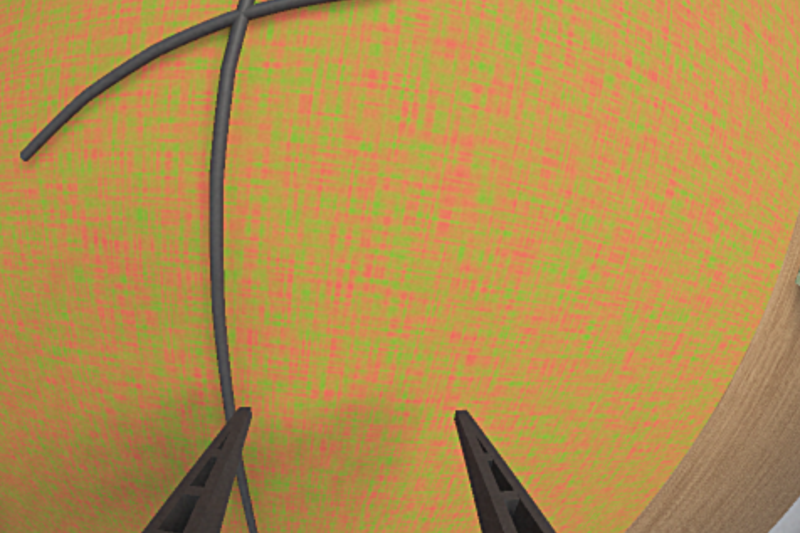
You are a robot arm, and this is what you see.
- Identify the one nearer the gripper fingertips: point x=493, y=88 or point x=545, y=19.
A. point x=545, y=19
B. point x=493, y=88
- B
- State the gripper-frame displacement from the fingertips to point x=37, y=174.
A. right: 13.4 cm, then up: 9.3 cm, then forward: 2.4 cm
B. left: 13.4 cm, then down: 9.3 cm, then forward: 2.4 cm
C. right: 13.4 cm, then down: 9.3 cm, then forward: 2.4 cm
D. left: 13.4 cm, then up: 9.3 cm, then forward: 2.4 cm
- D
